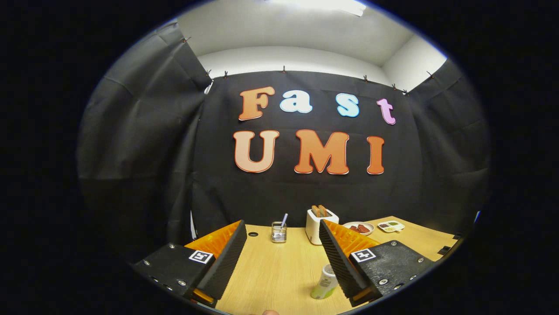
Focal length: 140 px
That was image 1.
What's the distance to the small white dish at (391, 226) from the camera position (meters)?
Approx. 0.607 m.
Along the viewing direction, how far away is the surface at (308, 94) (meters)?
Approx. 0.975 m.
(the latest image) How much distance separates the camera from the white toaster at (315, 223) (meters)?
Approx. 0.569 m.
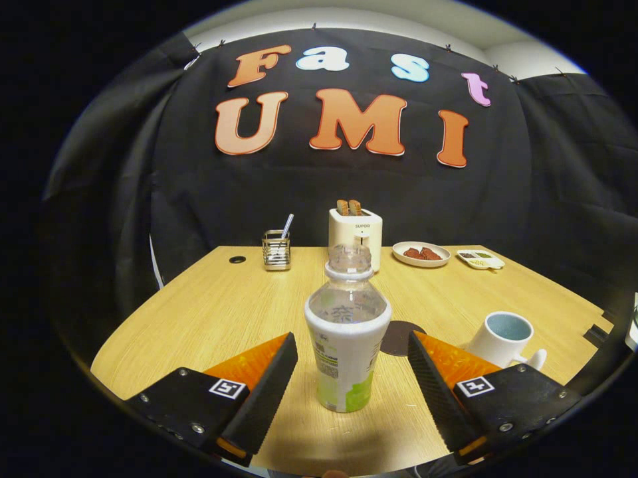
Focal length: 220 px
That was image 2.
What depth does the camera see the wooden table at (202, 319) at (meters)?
Approx. 0.361 m.
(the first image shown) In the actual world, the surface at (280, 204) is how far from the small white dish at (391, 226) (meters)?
Approx. 0.739 m.
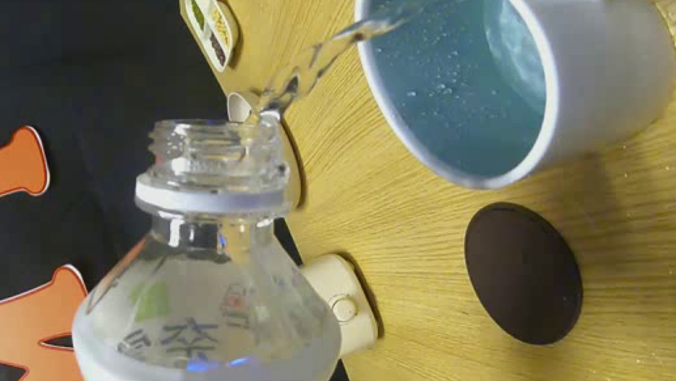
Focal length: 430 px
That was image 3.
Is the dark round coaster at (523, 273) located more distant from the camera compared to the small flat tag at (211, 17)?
No.
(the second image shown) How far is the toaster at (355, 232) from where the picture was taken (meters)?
Approx. 0.510 m.
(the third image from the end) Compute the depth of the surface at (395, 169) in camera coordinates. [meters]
Approx. 0.893 m.
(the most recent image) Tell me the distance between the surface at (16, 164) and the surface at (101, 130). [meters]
Approx. 0.197 m.
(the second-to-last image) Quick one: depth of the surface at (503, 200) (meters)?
Approx. 0.811 m.
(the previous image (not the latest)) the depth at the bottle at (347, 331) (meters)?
Approx. 0.113 m.
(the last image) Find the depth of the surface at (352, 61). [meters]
Approx. 0.369 m.
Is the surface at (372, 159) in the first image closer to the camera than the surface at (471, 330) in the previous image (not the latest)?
No.
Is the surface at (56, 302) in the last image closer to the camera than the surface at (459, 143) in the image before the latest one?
Yes.
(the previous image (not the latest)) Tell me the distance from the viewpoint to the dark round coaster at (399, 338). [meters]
Approx. 0.312 m.
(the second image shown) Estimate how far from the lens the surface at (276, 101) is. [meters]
Approx. 0.669 m.
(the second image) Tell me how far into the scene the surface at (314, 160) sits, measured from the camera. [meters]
Approx. 0.736 m.
